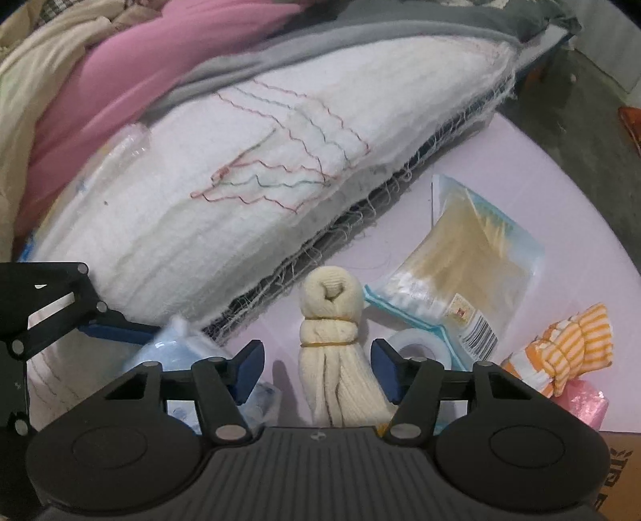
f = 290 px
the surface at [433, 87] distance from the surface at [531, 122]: 1.032 m
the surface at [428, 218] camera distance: 0.223 m
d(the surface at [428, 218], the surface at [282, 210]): 0.121 m
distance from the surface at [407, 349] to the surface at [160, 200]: 0.178 m
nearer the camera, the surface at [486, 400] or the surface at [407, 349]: the surface at [486, 400]
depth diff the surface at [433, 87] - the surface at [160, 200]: 0.034 m
